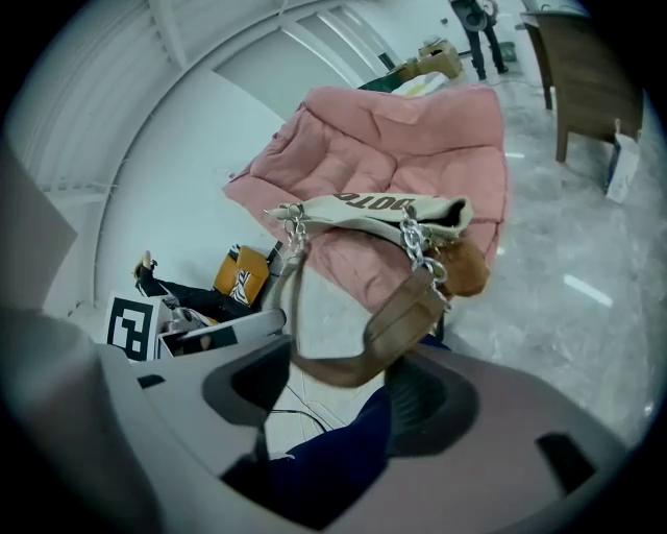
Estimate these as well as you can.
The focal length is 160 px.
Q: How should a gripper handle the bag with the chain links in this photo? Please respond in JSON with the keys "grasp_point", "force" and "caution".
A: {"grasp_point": "the brown strap", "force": "firm but moderate", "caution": "Lift slowly so that the bag does not swing and the chains do not snag."}
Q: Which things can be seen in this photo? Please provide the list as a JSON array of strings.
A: ["pink cushioned seat", "cream bag with a brown strap and metal chains", "brown wooden table or desk", "person standing in the background", "black and white square marker", "cardboard boxes", "gripper jaws"]
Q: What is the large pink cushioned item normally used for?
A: It is normally used for sitting or lounging on.
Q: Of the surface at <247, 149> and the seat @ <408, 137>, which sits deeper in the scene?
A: The surface at <247, 149>
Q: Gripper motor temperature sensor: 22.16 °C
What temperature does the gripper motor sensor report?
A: It reports 22.16 °C.
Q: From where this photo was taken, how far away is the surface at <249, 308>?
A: 5.7 feet
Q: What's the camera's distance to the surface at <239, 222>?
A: 6.3 feet
